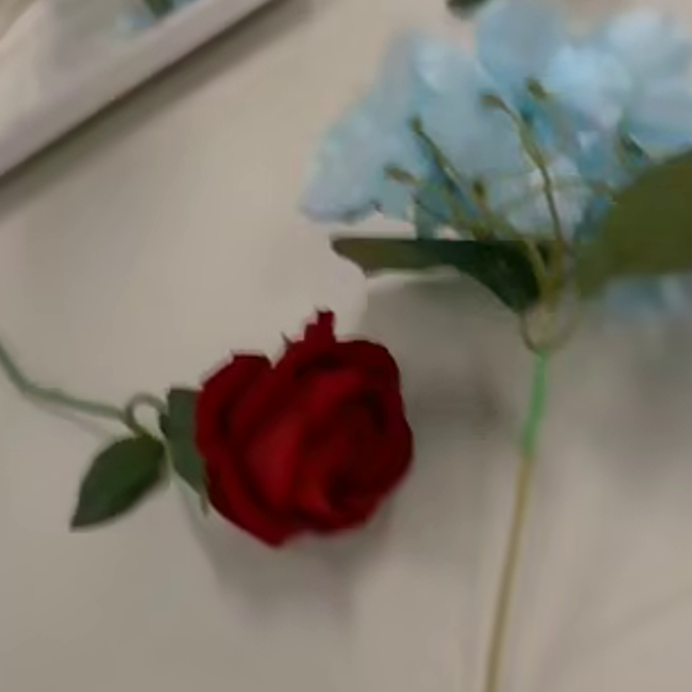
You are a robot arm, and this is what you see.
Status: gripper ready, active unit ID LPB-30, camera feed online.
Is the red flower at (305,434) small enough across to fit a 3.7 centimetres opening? no
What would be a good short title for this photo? Flowers lying on a pale surface.
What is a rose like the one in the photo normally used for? It is normally used for decoration or given as a gift.
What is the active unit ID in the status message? The active unit ID is LPB-30.
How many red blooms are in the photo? There is one red bloom.
